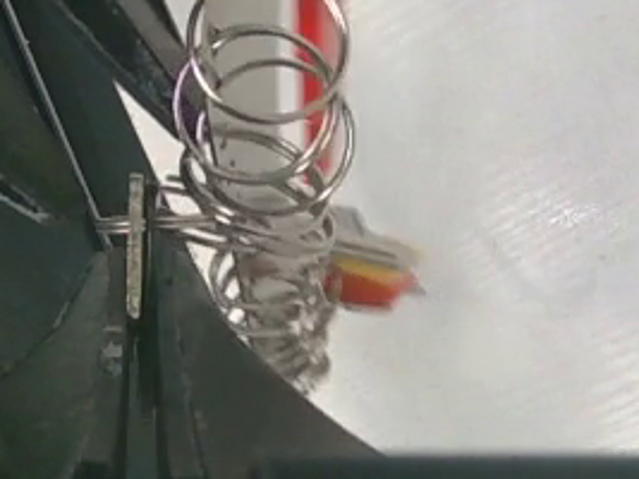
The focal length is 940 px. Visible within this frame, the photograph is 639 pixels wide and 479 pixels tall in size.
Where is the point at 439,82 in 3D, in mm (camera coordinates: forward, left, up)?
(354, -43, 58)

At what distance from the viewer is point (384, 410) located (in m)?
0.35

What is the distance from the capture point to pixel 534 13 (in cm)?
34.9

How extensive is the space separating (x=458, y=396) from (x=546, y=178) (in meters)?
0.08

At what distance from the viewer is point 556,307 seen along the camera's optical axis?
34.0 cm

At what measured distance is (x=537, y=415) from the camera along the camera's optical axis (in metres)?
0.34

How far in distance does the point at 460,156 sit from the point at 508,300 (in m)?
0.05

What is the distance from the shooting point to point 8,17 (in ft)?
1.31

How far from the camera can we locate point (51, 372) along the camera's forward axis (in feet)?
0.30

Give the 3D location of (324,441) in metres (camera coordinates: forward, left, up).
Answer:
(0.080, 0.000, -0.017)

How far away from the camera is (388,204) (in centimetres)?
35.5

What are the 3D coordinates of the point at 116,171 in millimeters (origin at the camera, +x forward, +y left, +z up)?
(382, 85, 28)

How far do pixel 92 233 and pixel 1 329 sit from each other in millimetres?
57

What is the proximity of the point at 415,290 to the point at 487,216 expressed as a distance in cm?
3.7

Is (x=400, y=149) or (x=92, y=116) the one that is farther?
(x=92, y=116)

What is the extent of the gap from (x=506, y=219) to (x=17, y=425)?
28.3cm

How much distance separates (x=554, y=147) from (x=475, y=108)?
3.0cm

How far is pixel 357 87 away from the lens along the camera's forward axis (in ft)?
1.19

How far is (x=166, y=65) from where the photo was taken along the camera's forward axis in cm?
13.4
